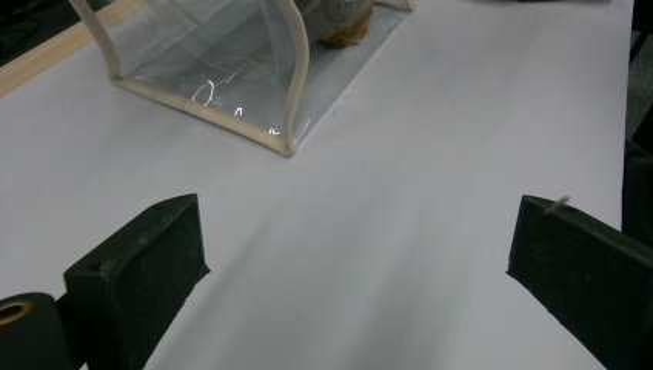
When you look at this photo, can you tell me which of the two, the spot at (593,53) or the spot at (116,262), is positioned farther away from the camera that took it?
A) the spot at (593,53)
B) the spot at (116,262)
A
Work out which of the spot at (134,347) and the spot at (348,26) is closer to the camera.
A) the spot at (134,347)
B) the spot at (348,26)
A
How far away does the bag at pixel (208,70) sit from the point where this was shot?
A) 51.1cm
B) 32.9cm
B
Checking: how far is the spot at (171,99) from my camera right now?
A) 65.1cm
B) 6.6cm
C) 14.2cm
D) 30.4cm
D
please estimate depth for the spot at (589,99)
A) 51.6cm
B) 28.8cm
B
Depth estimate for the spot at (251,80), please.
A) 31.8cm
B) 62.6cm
A
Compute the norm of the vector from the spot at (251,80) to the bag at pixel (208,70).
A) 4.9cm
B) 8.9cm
A
